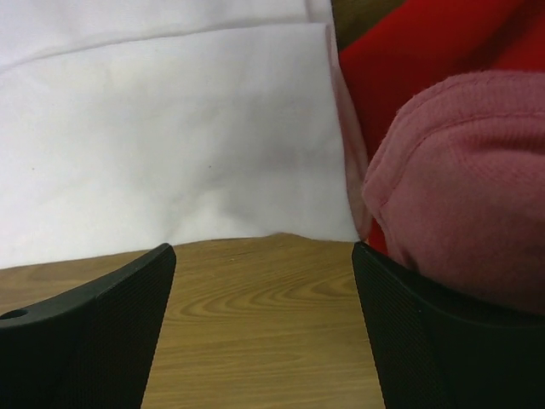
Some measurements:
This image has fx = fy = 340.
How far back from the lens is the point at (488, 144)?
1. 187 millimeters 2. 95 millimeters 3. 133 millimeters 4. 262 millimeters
2
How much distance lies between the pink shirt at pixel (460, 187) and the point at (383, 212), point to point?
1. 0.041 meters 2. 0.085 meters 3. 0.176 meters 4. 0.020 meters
1
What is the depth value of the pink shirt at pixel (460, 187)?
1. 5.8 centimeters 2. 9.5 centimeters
2
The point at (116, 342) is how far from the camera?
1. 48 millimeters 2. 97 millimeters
2
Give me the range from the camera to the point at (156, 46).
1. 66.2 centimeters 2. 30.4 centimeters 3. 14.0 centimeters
3
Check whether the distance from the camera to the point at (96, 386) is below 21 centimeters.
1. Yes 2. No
1
